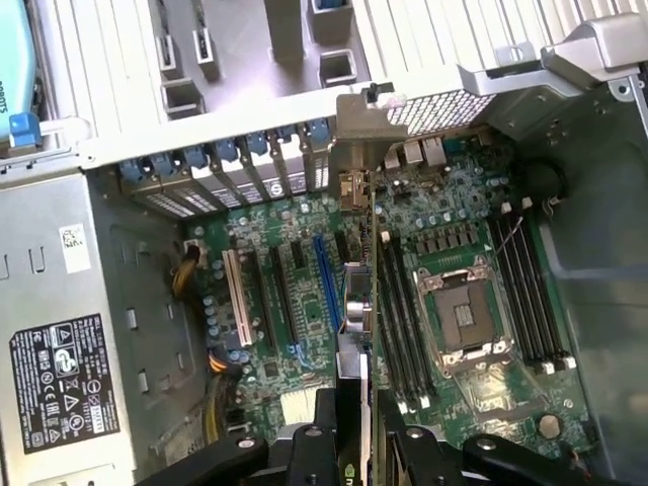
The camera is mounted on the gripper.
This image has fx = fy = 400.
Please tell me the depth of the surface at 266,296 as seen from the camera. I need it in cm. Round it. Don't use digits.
thirty-six centimetres

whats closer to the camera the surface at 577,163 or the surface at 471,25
the surface at 577,163

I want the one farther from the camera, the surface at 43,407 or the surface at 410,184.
the surface at 410,184

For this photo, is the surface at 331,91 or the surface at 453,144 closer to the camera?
the surface at 331,91

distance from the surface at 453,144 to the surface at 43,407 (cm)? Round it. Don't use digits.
thirty-six centimetres

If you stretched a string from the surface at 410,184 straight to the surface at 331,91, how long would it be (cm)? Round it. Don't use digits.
seventeen centimetres

